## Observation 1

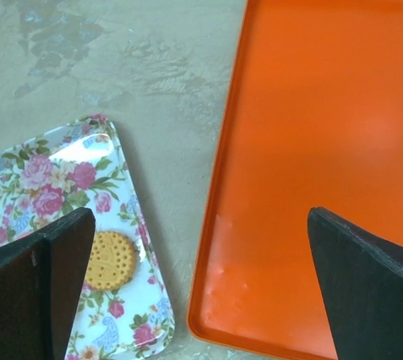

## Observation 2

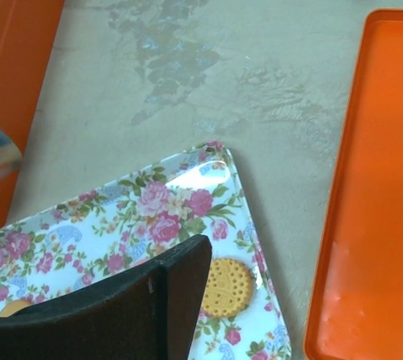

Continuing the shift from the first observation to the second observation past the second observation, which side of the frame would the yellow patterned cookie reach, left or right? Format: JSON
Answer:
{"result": "right"}
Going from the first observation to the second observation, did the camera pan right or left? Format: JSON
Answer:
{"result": "left"}
